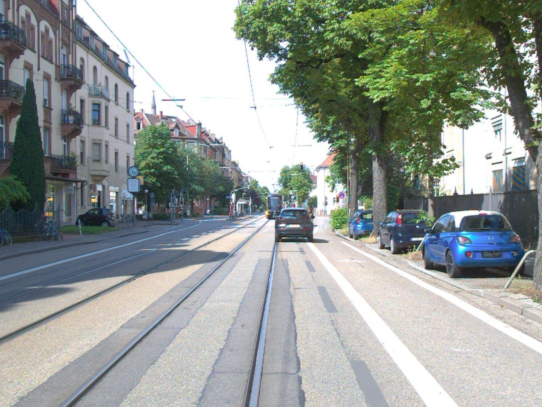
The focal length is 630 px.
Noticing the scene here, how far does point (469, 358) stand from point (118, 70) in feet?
220

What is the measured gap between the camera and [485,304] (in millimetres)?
10213

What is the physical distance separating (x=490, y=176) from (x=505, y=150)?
3599 millimetres

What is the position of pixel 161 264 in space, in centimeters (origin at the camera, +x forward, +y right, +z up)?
(1754, -305, -162)

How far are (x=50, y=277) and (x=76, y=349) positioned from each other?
8.18 metres

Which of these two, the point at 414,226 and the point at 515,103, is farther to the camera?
the point at 414,226

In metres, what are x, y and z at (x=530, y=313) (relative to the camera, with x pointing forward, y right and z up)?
(9.23, 3.89, -1.57)

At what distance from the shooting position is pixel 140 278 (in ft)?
45.5

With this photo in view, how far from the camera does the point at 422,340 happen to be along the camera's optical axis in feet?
23.8

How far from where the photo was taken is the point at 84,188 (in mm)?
56104

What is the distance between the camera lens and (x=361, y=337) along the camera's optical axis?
7.47m

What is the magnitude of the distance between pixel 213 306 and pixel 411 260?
9788 mm

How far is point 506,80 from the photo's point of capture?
11.1m

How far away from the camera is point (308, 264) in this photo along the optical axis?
56.7ft

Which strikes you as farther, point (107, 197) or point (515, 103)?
point (107, 197)

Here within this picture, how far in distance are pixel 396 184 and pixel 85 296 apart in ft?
151

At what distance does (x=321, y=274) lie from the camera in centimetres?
1459

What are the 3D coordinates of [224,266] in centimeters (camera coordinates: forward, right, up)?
(1672, -122, -160)

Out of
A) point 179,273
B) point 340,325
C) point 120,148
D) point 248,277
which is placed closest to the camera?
point 340,325

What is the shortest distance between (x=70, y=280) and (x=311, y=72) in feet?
63.4

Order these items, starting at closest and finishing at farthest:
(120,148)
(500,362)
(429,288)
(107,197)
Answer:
(500,362)
(429,288)
(107,197)
(120,148)

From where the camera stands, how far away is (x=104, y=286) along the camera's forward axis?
1246 centimetres

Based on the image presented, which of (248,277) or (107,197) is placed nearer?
(248,277)
